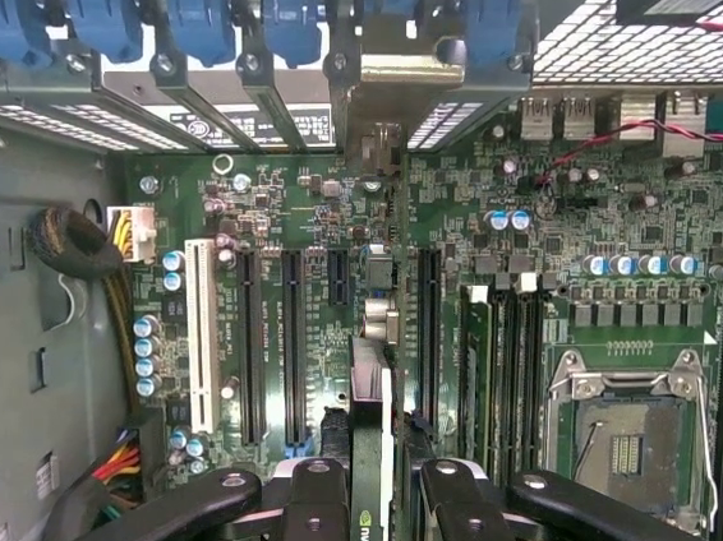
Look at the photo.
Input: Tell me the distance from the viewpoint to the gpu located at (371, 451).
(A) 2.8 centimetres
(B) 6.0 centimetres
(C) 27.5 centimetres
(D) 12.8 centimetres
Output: D
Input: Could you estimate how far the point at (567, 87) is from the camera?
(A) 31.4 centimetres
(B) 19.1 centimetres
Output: B
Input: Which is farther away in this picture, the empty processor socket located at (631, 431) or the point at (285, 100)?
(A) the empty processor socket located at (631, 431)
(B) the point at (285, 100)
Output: A
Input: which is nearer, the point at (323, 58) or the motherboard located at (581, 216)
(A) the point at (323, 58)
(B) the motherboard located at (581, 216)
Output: A
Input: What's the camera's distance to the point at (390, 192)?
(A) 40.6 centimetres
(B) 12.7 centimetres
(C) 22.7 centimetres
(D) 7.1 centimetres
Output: C
